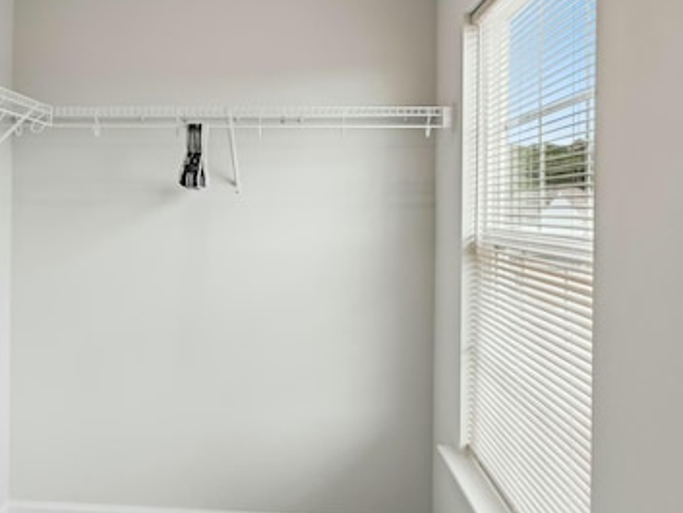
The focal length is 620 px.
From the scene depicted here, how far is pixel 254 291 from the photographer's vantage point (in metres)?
2.80

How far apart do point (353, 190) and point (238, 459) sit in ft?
4.33

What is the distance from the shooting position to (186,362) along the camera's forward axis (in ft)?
9.22

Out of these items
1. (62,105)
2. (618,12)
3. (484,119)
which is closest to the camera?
(618,12)

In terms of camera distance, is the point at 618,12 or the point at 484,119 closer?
the point at 618,12

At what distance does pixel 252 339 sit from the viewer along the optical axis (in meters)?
2.82

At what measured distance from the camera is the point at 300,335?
282 centimetres

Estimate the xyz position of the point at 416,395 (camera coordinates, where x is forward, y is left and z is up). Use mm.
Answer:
(2864, -319, -606)

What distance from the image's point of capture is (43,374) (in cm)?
277

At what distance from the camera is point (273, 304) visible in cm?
280

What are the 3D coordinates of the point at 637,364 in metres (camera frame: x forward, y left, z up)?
(1.18, -0.51, -0.18)

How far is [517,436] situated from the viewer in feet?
6.31

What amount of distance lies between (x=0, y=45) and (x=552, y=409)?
2.57 meters

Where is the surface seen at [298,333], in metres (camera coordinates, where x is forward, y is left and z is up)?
(2.82, 0.20, -0.34)

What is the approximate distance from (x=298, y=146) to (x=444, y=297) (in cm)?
90

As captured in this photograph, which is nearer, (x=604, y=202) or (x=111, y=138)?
(x=604, y=202)

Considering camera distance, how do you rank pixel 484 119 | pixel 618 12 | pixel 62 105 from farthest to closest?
1. pixel 62 105
2. pixel 484 119
3. pixel 618 12

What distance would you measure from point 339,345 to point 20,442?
1.55 m

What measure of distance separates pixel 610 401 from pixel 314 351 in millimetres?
1683

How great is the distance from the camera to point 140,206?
2733 millimetres

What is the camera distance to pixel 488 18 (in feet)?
7.12

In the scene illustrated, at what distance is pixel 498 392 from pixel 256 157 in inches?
54.4

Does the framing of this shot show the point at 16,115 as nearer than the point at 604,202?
No
